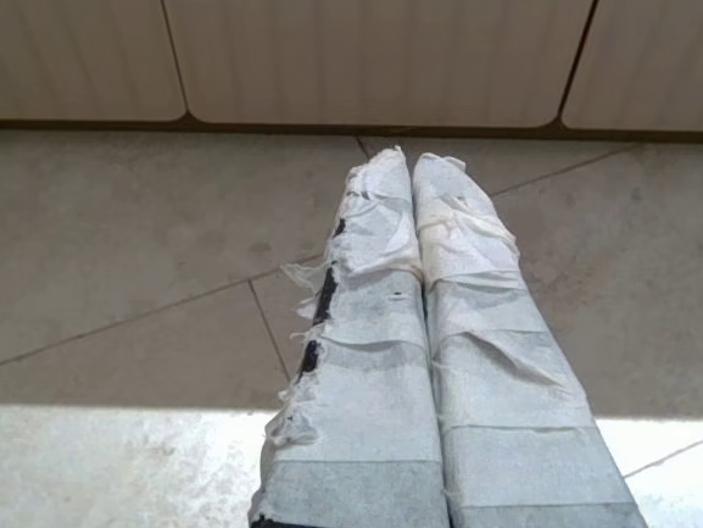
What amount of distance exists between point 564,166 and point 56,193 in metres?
0.61

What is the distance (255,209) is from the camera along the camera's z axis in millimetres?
923

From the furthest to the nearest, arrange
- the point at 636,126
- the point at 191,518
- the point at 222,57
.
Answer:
the point at 636,126 > the point at 222,57 > the point at 191,518

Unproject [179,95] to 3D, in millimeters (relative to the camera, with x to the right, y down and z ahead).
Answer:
(-195, -191, 892)

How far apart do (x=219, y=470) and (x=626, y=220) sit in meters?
0.53

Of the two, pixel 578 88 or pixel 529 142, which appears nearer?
pixel 578 88

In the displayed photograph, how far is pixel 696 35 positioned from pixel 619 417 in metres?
0.40

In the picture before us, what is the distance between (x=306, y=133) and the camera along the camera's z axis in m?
0.98

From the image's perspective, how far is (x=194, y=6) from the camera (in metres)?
0.78

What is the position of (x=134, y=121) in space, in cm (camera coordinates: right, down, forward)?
(-25.7, -17.0, 93.3)

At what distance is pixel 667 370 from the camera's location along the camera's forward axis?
814 mm

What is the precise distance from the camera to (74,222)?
91.1 centimetres

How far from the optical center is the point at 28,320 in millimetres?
839

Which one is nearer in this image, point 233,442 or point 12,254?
point 233,442

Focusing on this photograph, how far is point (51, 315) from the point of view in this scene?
84.3 cm

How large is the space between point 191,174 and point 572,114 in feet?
1.49

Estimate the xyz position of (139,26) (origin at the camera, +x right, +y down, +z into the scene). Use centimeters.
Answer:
(-21.8, -24.5, 80.5)

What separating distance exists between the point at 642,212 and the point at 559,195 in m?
0.10

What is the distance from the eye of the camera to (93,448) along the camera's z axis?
2.503 ft

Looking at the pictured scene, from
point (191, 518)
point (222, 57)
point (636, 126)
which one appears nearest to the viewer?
point (191, 518)

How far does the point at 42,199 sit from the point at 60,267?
10.4 centimetres

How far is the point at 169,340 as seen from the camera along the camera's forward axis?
82.9cm

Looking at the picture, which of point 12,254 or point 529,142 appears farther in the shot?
point 529,142
